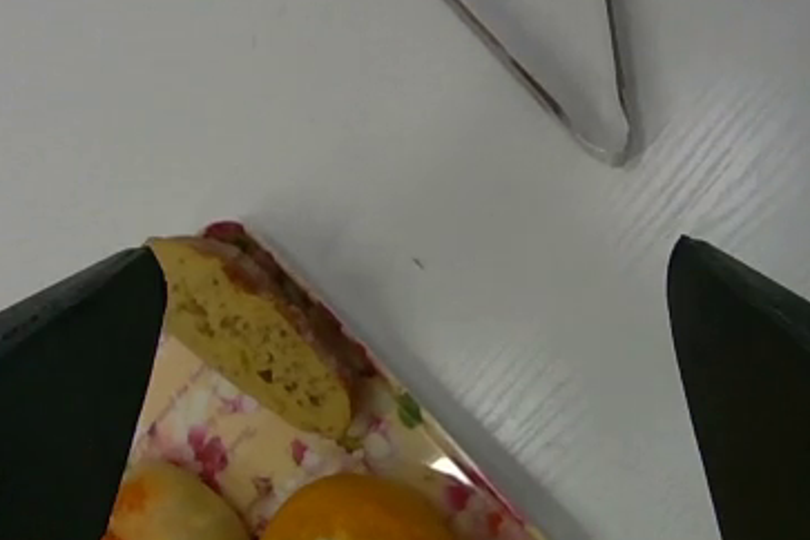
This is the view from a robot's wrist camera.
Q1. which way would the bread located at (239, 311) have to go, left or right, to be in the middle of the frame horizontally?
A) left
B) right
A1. B

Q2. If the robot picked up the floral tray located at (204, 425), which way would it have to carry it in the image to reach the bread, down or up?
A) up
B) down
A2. A

